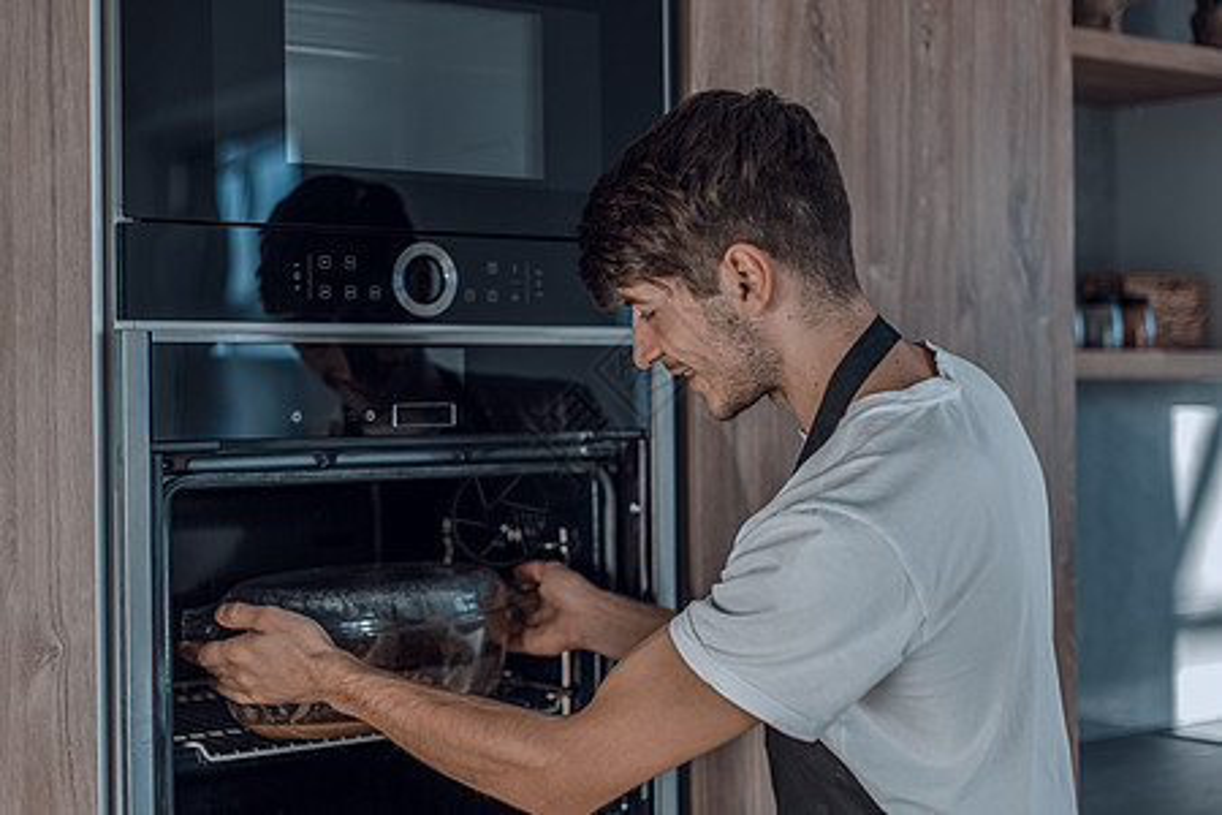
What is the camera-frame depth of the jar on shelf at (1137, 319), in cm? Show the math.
Opposite edges: (1137, 296), (1141, 348)
Actual size parallel to the image plane ≈ 8.3 cm
Size in the image = sqrt((1141 - 1137)^2 + (348 - 296)^2) = 52 px
Focal length ≈ 1490 px
Distance = focal length * actual size / size in the image = 1490 * 8.3 / 52 = 237.8 cm
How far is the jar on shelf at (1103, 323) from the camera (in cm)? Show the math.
Opposite edges: (1100, 296), (1100, 349)
Actual size parallel to the image plane ≈ 8.3 cm
Size in the image = 349 - 296 = 53 px
Distance = focal length * actual size / size in the image = 1490 * 8.3 / 53 = 233.3 cm
